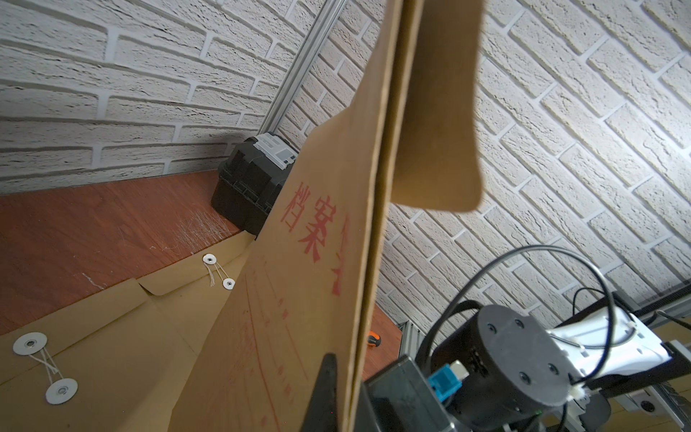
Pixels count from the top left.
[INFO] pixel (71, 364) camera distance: 28.8 centimeters
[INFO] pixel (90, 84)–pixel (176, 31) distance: 15.0 centimeters
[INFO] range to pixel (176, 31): 40.1 centimeters
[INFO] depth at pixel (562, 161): 54.6 centimeters
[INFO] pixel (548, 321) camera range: 65.3 centimeters
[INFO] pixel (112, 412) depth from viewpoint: 28.3 centimeters
